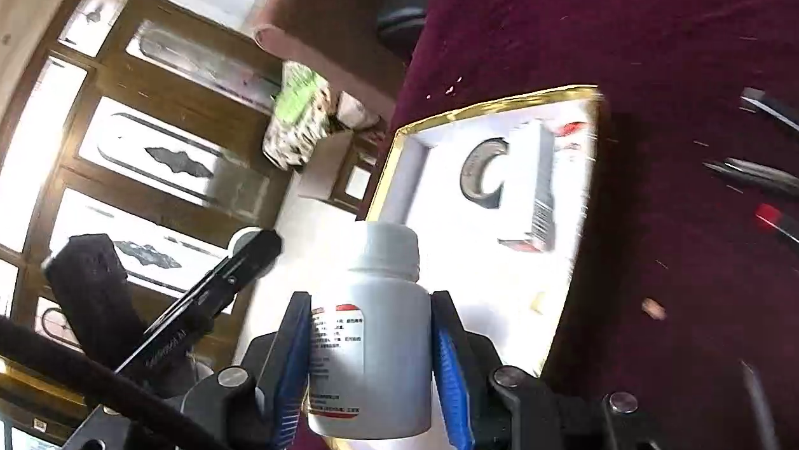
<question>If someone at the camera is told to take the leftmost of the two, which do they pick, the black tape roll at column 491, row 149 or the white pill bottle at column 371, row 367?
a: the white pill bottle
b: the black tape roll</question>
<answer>a</answer>
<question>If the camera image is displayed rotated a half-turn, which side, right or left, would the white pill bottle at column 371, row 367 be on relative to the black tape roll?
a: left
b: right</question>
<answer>b</answer>
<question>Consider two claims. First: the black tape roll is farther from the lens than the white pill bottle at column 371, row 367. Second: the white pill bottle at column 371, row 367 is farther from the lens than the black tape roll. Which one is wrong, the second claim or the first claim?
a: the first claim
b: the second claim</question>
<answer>b</answer>
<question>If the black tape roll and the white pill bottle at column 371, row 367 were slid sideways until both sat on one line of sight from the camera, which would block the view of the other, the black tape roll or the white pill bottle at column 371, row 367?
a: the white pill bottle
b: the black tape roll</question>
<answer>a</answer>
